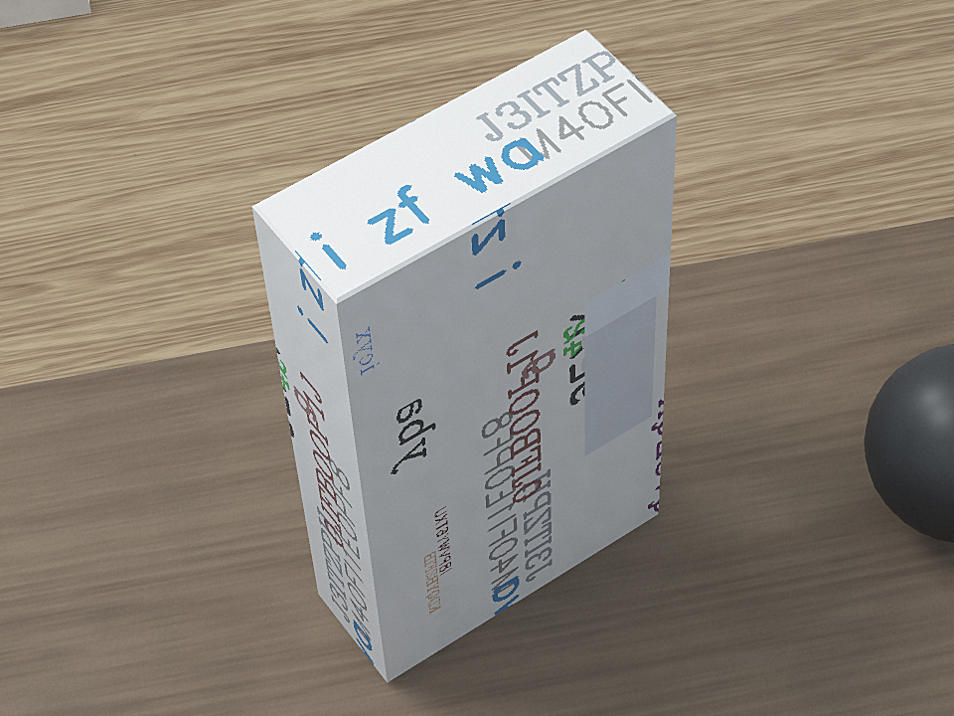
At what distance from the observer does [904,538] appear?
0.672 m

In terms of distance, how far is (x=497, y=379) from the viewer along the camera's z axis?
576mm

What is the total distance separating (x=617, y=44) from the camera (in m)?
2.052

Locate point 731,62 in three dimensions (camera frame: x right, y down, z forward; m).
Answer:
(0.224, -0.260, 2.034)

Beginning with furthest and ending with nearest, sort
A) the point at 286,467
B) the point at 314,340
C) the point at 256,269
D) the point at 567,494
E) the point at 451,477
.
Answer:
the point at 256,269, the point at 286,467, the point at 567,494, the point at 451,477, the point at 314,340

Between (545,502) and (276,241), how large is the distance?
5.47 inches

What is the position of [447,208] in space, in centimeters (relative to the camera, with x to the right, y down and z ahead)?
(-0.7, -3.4, 52.9)

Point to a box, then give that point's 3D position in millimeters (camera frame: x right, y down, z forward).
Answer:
(476, 346), at (0, -3, 560)

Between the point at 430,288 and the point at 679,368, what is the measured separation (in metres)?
0.196

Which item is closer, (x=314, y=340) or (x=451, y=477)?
(x=314, y=340)

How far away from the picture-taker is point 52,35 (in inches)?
82.10

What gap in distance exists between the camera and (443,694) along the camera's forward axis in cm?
64.6

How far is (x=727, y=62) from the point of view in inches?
80.08

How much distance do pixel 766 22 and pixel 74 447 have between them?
4.755 ft

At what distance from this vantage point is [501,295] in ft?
1.810

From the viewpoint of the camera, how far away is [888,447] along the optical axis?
64.3 centimetres

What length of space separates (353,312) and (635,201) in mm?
82

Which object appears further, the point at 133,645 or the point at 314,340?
the point at 133,645
